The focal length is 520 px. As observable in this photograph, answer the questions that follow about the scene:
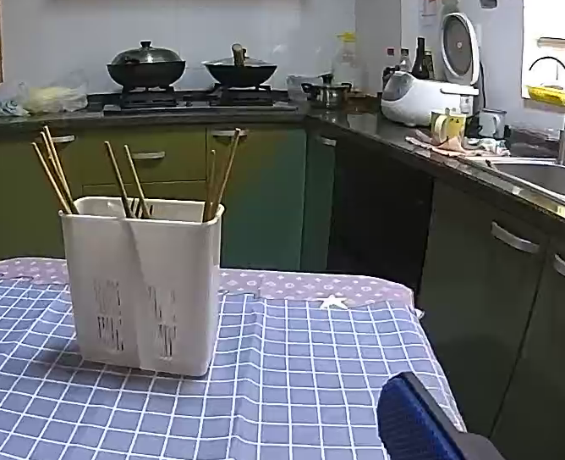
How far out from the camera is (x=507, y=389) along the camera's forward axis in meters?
0.958

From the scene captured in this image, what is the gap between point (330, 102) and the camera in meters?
2.219

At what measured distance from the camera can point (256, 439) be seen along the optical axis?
410 millimetres

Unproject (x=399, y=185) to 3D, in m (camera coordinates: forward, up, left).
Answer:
(1.387, 0.120, -0.321)

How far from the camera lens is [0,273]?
2.227ft

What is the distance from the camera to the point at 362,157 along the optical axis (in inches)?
62.89

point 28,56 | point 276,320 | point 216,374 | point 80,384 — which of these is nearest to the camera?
point 80,384

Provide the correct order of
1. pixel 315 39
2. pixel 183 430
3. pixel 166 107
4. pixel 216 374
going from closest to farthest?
pixel 183 430
pixel 216 374
pixel 166 107
pixel 315 39

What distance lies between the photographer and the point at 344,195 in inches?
69.02

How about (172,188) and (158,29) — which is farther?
(158,29)

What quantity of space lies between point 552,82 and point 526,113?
0.153 metres

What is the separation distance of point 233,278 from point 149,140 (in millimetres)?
1304

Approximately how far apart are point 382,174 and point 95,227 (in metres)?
1.142

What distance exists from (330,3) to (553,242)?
2023 millimetres

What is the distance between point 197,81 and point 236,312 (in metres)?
1.997

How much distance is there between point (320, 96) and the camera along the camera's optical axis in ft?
7.305

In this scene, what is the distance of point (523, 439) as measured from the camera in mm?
891

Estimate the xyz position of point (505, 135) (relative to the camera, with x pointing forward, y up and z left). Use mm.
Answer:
(1639, 311, -771)

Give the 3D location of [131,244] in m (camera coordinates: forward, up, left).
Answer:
(0.442, -0.013, 0.132)

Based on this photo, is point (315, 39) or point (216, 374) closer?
point (216, 374)

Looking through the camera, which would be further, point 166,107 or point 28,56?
point 28,56

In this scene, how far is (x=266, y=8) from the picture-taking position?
2.400 m

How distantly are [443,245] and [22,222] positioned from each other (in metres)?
1.533
